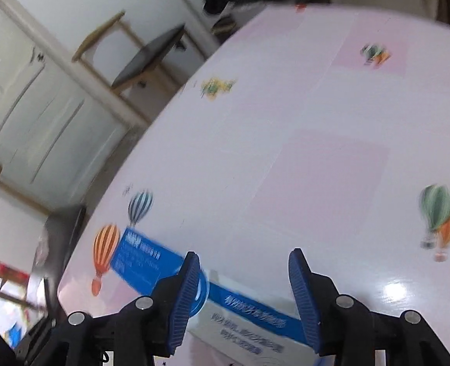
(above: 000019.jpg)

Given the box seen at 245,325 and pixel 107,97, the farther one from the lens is pixel 107,97.
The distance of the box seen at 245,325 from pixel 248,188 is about 121 millimetres.
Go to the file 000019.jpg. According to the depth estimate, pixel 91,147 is 1427 millimetres from the camera.
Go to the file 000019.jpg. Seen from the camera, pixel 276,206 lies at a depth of 186 millimetres.
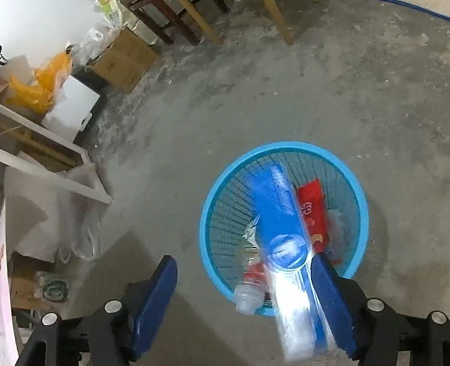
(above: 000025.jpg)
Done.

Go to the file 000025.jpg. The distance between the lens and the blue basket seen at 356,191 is 258 millimetres.
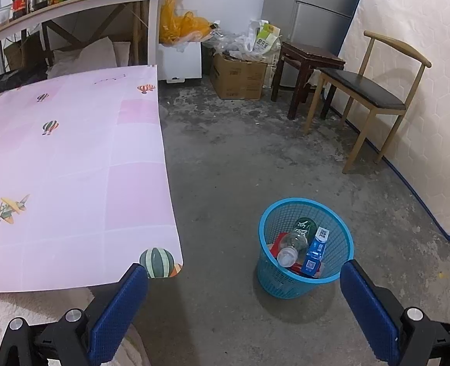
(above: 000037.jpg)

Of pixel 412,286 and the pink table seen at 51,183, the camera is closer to the pink table seen at 51,183.
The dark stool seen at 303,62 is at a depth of 1161 millimetres.
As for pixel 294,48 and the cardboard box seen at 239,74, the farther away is the cardboard box seen at 239,74.
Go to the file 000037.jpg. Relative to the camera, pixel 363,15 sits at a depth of 1149 millimetres.
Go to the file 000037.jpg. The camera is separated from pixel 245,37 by 1365 millimetres.
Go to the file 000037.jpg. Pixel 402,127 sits 1053 millimetres from the camera.
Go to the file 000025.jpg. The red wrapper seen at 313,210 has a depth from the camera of 345 millimetres.
